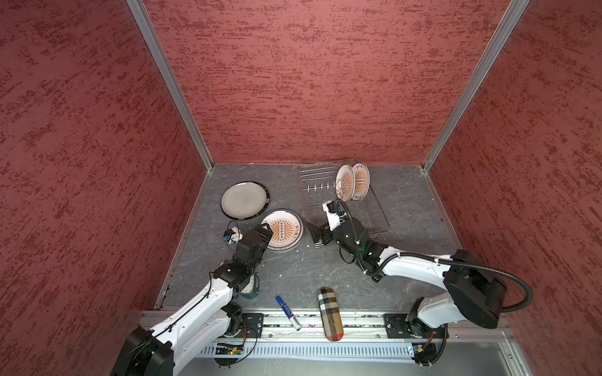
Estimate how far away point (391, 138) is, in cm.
114.7
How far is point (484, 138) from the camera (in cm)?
88.3
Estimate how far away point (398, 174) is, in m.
1.225
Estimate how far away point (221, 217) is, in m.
1.022
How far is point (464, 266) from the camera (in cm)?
50.1
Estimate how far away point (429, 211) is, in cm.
106.9
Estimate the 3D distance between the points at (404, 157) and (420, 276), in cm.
85.3
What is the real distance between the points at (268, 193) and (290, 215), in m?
0.177
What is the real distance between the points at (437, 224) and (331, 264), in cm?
52.5
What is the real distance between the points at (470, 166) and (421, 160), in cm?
32.6
